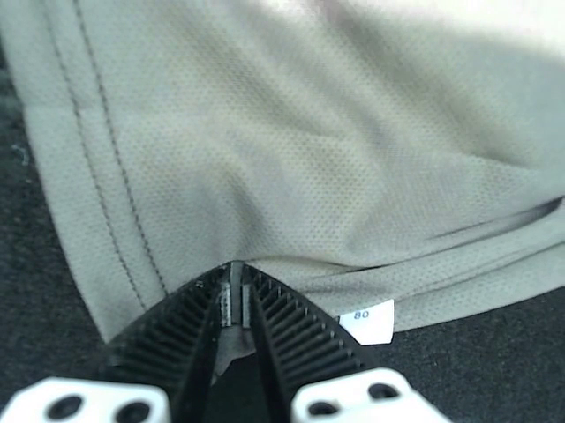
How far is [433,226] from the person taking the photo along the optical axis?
0.17 m

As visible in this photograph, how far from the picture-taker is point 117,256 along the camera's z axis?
13.9 centimetres

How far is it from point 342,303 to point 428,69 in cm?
9.5

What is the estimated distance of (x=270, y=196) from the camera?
0.411 ft

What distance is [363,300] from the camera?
0.554 feet

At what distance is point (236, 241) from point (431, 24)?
9.6 centimetres

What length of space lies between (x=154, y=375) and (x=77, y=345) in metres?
0.04

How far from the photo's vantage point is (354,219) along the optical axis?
5.26 inches

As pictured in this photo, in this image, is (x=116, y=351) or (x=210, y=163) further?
(x=210, y=163)

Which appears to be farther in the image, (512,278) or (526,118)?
(512,278)

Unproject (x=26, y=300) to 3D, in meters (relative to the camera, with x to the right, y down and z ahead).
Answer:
(-0.073, 0.028, 0.120)

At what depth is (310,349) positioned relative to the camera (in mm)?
106

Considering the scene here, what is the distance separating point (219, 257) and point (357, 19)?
0.09 metres

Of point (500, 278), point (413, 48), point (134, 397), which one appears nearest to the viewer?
point (134, 397)

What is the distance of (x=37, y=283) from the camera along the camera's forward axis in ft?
0.39

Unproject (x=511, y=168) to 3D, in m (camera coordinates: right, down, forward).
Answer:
(0.080, -0.013, 0.136)

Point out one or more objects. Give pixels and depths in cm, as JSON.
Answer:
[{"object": "grey shirt", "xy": [291, 159], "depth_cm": 12.5}]

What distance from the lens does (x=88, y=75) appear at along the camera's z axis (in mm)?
128
